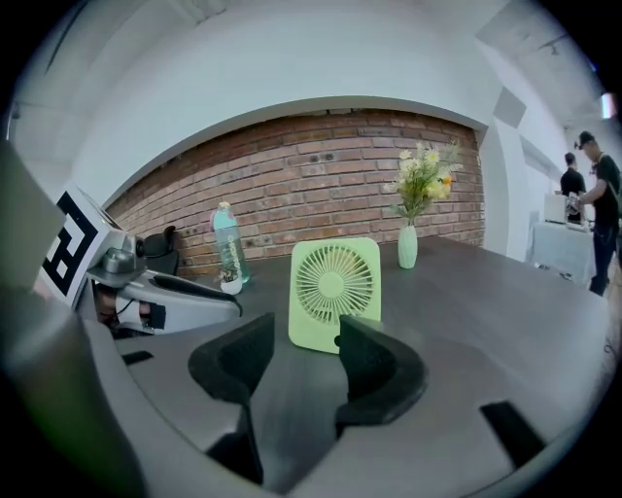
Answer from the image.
Query: Taking depth into account, what's the distance between the surface at (x=218, y=125) and the surface at (x=232, y=234)?
A: 253.0 centimetres
B: 117.8 centimetres
C: 54.9 centimetres
Result: C: 54.9 centimetres
Query: is the camera less than 40 centimetres away from the surface at (x=271, y=231)
A: No
B: Yes
Result: A: No
Query: What's the distance from my viewpoint to the surface at (x=232, y=234)?
A: 9.5 centimetres
B: 4.4 centimetres
C: 43.3 centimetres
D: 20.3 centimetres
Result: C: 43.3 centimetres
Query: At what distance from the camera does the surface at (x=218, y=125) appear?
A: 164.7 centimetres
B: 50.0 centimetres
C: 90.8 centimetres
Result: B: 50.0 centimetres
Query: Quick one: depth of the surface at (x=430, y=294)?
A: 25.5 centimetres
B: 14.4 centimetres
Result: A: 25.5 centimetres
Query: Does the camera see the surface at (x=211, y=209) at a greater distance than the surface at (x=315, y=329)?
A: No
B: Yes
Result: B: Yes
